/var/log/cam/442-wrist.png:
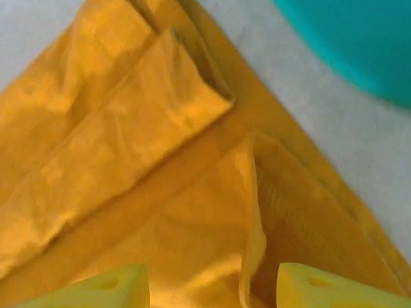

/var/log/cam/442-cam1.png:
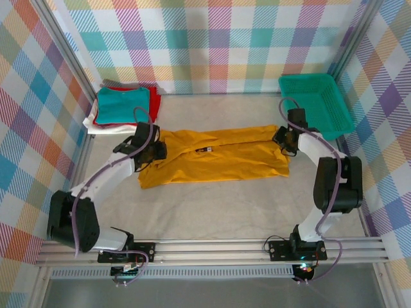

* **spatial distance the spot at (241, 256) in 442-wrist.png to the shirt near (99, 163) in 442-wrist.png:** 8.2 cm
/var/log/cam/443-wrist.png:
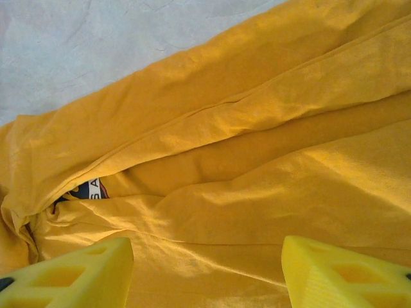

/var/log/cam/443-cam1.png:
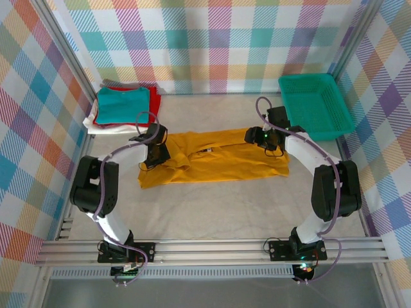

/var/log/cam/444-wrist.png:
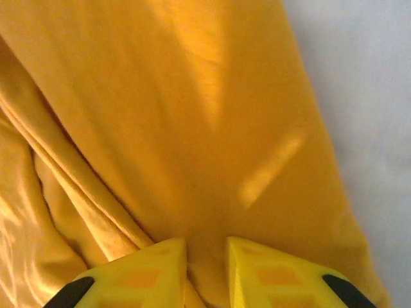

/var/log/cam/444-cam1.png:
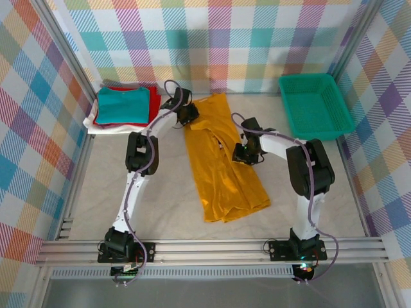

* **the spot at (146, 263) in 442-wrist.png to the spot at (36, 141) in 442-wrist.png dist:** 9.0 cm
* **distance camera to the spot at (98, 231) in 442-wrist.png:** 18.3 cm
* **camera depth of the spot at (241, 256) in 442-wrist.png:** 15.0 cm
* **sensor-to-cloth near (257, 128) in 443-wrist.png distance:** 18.5 cm
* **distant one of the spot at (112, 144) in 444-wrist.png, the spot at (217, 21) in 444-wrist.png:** The spot at (112, 144) in 444-wrist.png
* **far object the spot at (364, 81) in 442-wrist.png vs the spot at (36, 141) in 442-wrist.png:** The spot at (36, 141) in 442-wrist.png
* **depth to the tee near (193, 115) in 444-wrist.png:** 8.1 cm
